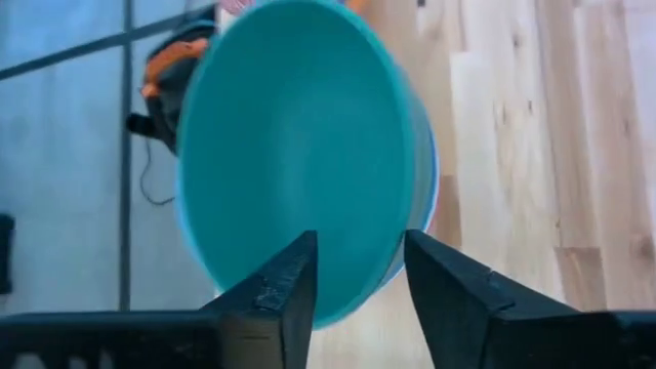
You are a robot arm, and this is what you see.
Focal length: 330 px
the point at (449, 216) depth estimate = 38.8 centimeters
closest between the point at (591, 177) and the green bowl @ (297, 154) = the green bowl @ (297, 154)
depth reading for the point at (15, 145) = 193.0 centimeters
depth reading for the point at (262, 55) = 18.1 centimeters
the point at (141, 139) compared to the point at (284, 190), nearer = the point at (284, 190)
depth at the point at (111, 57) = 174.4 centimeters
